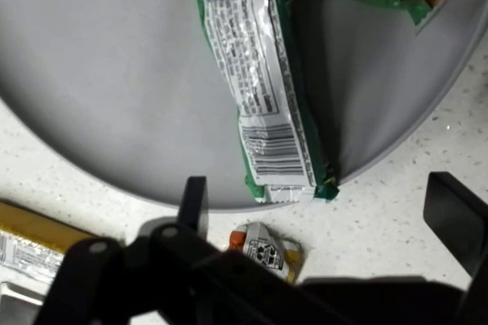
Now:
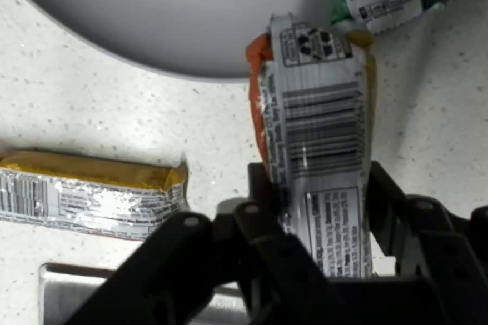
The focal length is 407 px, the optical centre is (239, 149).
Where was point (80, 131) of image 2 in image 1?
[44, 197]
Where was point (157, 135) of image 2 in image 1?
[104, 215]
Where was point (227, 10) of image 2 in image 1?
[168, 144]
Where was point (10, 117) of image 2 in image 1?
out of view
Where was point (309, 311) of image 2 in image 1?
on the gripper
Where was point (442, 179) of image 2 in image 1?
hidden
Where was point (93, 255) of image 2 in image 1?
[44, 286]
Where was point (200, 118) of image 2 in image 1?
[139, 213]
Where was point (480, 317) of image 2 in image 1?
on the gripper
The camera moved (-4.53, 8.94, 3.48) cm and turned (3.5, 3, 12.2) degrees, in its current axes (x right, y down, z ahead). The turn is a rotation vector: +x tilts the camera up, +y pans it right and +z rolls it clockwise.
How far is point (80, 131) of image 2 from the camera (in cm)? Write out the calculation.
Same point in image 1: (44, 197)
Lens distortion: small
Without the rotation = (44, 197) rotated by (-3.5, -3, -12.2) degrees = (33, 268)
Parallax in y = 268 - 131 = 137 px
Pixels from centre = 268 - 149 = 119 px
Depth = (focal length * move down - pixels from centre * move ahead) / parallax = (407 * 8.94 - 119 * 3.48) / 137 = (3638.58 - 414.12) / 137 = 3224.46 / 137 = 23.5 cm
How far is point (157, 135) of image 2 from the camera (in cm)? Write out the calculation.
Same point in image 1: (104, 215)
Lens distortion: small
Without the rotation = (104, 215) rotated by (-3.5, -3, -12.2) degrees = (98, 272)
Parallax in y = 272 - 135 = 137 px
Pixels from centre = 272 - 149 = 123 px
Depth = (focal length * move down - pixels from centre * move ahead) / parallax = (407 * 8.94 - 123 * 3.48) / 137 = (3638.58 - 428.04) / 137 = 3210.54 / 137 = 23.4 cm
